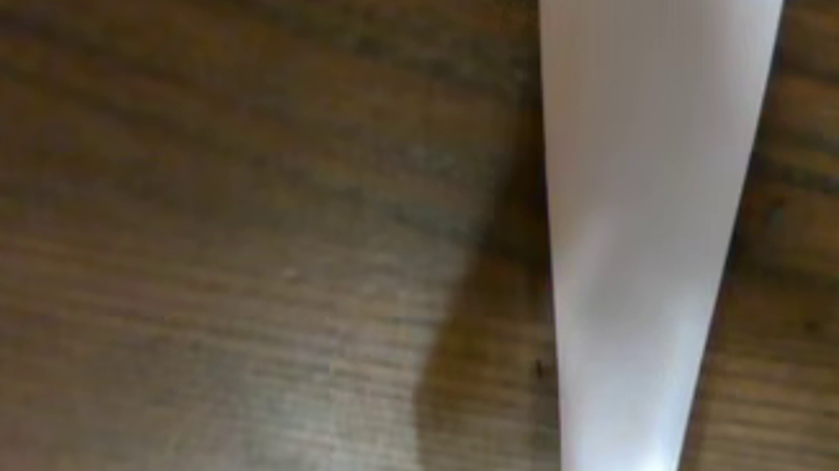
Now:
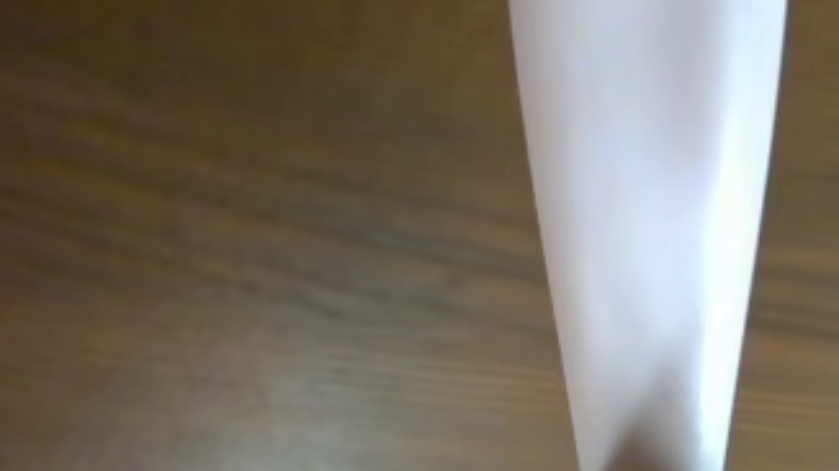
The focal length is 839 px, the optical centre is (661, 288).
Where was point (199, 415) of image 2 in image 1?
[303, 427]
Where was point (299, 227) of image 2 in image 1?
[515, 97]
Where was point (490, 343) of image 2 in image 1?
[827, 328]
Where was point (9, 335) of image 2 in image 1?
[7, 276]
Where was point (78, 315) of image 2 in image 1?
[119, 246]
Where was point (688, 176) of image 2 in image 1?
moved
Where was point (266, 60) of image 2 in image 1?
out of view
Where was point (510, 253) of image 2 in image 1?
out of view
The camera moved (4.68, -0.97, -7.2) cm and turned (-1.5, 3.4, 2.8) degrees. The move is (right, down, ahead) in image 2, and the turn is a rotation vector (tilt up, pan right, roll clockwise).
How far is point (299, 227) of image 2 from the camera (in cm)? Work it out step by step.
Match in image 1: (515, 97)
Lens distortion: small
With the camera's turn undone = (515, 97) rotated by (1.5, -3.4, -2.8) degrees = (452, 80)
Disparity in x = 452 − 299 = 153 px
Pixels from centre = 452 − 661 = -209 px
Depth = (focal length × move right − pixels from centre × move ahead) ÷ disparity = (839 × 4.68 − (-209) × (-7.2)) ÷ 153 = (3926.52 − 1504.8) ÷ 153 = 2421.72 ÷ 153 = 15.8 cm
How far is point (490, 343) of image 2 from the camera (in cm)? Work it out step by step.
Match in image 1: (827, 328)
Lens distortion: small
With the camera's turn undone = (827, 328) rotated by (1.5, -3.4, -2.8) degrees = (777, 299)
Disparity in x = 777 − 490 = 287 px
Pixels from centre = 777 − 661 = 116 px
Depth = (focal length × move right − pixels from centre × move ahead) ÷ disparity = (839 × 4.68 − 116 × (-7.2)) ÷ 287 = (3926.52 − (-835.2)) ÷ 287 = 4761.72 ÷ 287 = 16.6 cm
